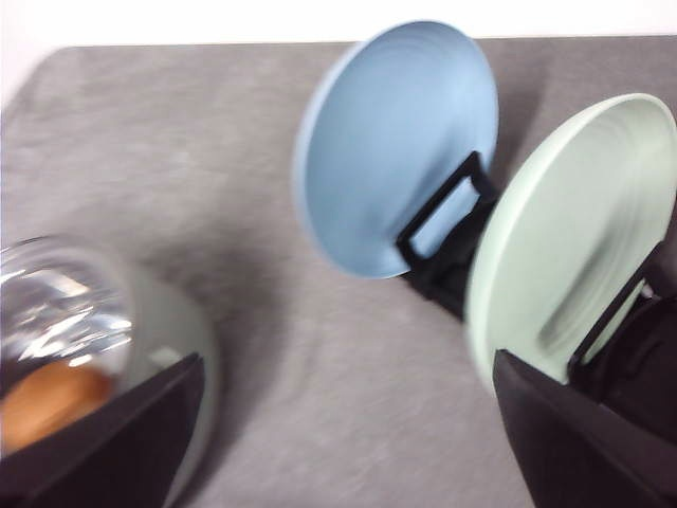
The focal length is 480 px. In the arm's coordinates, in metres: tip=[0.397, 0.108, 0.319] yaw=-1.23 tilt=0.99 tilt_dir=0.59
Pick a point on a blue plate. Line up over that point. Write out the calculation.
Blue plate: at (398, 148)
Where the gripper would land: (483, 495)
Offset right in the image ≈ -0.019 m
Offset up in the image ≈ 0.245 m
Image right, in the arm's axes = (cos(yaw), sin(yaw)) = (cos(-1.23), sin(-1.23)) = (0.334, -0.942)
Image up, in the arm's axes = (-sin(yaw), cos(yaw)) = (0.942, 0.334)
Move = offset right × image right + offset up × image up = -0.019 × (0.334, -0.942) + 0.245 × (0.942, 0.334) = (0.224, 0.100) m
Target = tip + move = (0.397, 0.108) + (0.224, 0.100) = (0.621, 0.208) m
Length of the move = √(0.224² + 0.100²) = 0.245 m
Lined up already (within 0.02 m)? 0.245 ≥ 0.02, so no
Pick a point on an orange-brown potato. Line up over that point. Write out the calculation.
Orange-brown potato: at (47, 402)
Where the gripper would land: (483, 495)
Offset right in the image ≈ -0.316 m
Offset up in the image ≈ 0.061 m
Image right, in the arm's axes = (cos(yaw), sin(yaw)) = (cos(-1.23), sin(-1.23)) = (0.334, -0.942)
Image up, in the arm's axes = (-sin(yaw), cos(yaw)) = (0.942, 0.334)
Move = offset right × image right + offset up × image up = -0.316 × (0.334, -0.942) + 0.061 × (0.942, 0.334) = (-0.048, 0.318) m
Target = tip + move = (0.397, 0.108) + (-0.048, 0.318) = (0.349, 0.426) m
Length of the move = √((-0.048)² + 0.318²) = 0.322 m
Lined up already (within 0.02 m)? 0.322 ≥ 0.02, so no
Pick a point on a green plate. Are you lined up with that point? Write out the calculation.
Green plate: at (571, 243)
Where the gripper would land: (483, 495)
Offset right in the image ≈ 0.090 m
Offset up in the image ≈ 0.141 m
Image right, in the arm's axes = (cos(yaw), sin(yaw)) = (cos(-1.23), sin(-1.23)) = (0.334, -0.942)
Image up, in the arm's axes = (-sin(yaw), cos(yaw)) = (0.942, 0.334)
Move = offset right × image right + offset up × image up = 0.090 × (0.334, -0.942) + 0.141 × (0.942, 0.334) = (0.163, -0.038) m
Target = tip + move = (0.397, 0.108) + (0.163, -0.038) = (0.560, 0.070) m
Length of the move = √(0.163² + (-0.038)²) = 0.167 m
Lined up (within 0.02 m)? 0.167 ≥ 0.02, so no
